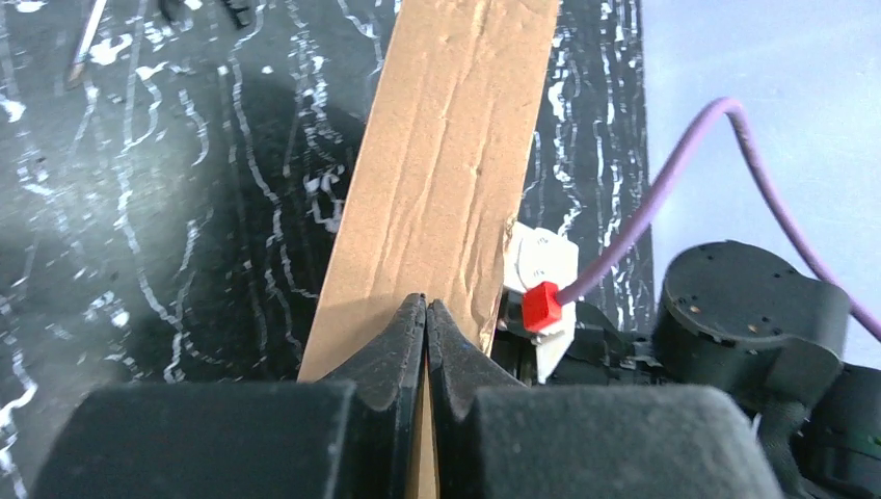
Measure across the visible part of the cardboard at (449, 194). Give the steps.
True span ≈ 5.7 cm
Edge pixels: (354, 174), (517, 209)
Span in the image = √((517 − 354)² + (209 − 174)²) = 167 px
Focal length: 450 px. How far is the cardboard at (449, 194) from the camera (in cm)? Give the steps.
Distance from the camera = focal length × true span / span in the image = 450 × 5.7 / 167 = 15.4 cm
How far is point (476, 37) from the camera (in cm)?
16.4
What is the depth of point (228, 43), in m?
0.256
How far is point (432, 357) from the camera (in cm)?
9.6
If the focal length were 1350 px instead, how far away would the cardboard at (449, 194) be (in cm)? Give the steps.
Distance from the camera = focal length × true span / span in the image = 1350 × 5.7 / 167 = 46.1 cm
